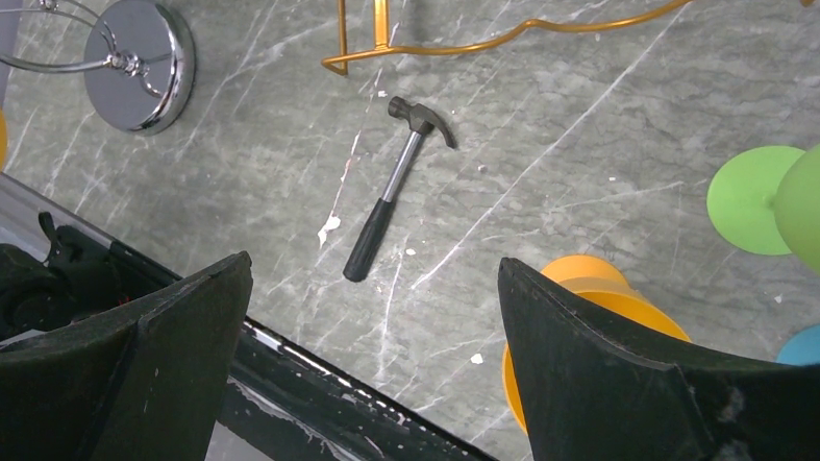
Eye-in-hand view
Q: What is the Euclidean distance from the gripper fingertips to the green goblet?
A: 30.6 cm
Q: hand lined up w/ the small hammer to within 5 cm? Return a boolean.
A: false
Q: How much farther forward along the gripper's axis is the small hammer than the fingertips?
A: 21.7 cm
